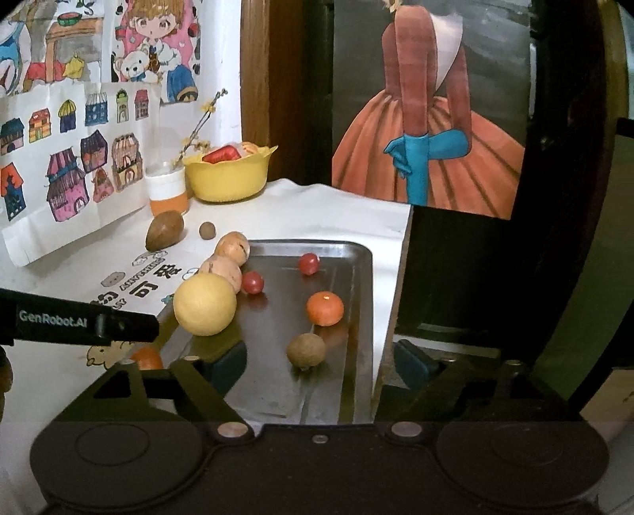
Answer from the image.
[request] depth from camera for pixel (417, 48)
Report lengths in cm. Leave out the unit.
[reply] 63.3
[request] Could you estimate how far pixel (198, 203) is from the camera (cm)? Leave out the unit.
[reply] 60.6
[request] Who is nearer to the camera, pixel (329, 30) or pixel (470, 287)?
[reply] pixel (329, 30)
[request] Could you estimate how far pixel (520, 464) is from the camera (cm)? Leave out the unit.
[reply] 3.7
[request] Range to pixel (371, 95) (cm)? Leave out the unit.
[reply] 74.5
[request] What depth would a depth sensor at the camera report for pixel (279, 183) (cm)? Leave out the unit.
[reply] 70.0
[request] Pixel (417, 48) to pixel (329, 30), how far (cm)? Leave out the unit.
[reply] 26.4
